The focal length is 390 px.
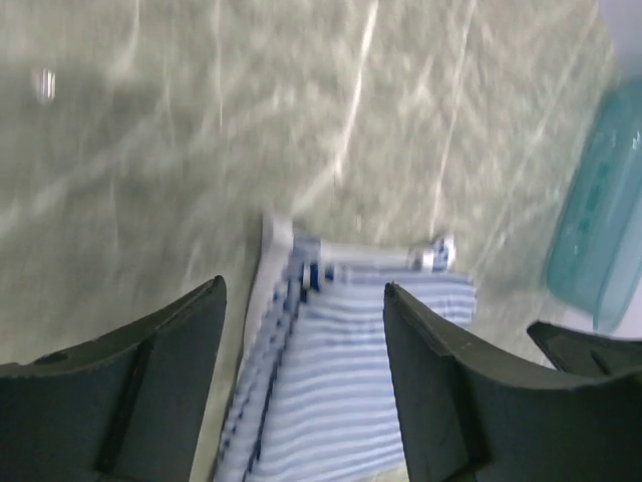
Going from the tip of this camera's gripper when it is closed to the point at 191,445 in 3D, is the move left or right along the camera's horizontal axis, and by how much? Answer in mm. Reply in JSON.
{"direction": "left", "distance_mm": 32}

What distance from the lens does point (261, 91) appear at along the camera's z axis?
0.187 meters

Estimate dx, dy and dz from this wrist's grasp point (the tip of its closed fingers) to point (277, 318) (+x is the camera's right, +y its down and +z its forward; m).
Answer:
(-0.017, 0.023, 0.065)

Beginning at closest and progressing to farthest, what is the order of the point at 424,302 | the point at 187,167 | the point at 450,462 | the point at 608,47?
the point at 450,462
the point at 187,167
the point at 424,302
the point at 608,47

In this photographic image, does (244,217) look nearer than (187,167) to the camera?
No

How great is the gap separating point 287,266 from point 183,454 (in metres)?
0.114

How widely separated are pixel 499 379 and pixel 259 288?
6.46 inches

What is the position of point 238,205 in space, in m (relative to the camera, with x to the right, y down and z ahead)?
(-0.041, -0.019, 0.196)

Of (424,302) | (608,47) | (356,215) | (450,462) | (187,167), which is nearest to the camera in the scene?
(450,462)

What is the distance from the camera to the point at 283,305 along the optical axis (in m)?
0.213

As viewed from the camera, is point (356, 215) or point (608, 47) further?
point (608, 47)

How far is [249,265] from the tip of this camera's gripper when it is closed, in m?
0.069

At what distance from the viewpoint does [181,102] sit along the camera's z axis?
0.164m

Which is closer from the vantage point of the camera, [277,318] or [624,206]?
[277,318]

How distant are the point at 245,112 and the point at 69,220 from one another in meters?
0.088

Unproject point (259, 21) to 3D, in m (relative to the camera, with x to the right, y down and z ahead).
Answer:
(-0.027, -0.101, 0.177)

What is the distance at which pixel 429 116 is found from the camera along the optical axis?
278 millimetres

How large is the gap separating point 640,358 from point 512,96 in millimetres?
230

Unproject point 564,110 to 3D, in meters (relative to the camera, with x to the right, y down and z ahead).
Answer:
(0.274, -0.148, 0.435)

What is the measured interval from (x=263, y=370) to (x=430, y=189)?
183 millimetres

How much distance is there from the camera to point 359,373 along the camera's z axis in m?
0.261

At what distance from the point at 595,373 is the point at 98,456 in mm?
314

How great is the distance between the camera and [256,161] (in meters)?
0.196

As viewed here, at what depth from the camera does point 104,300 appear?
16.6 cm

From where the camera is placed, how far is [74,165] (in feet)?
0.477

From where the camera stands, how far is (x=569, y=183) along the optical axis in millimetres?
510

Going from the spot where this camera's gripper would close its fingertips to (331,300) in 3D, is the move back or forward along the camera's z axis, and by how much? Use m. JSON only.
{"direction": "forward", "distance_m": 0.073}
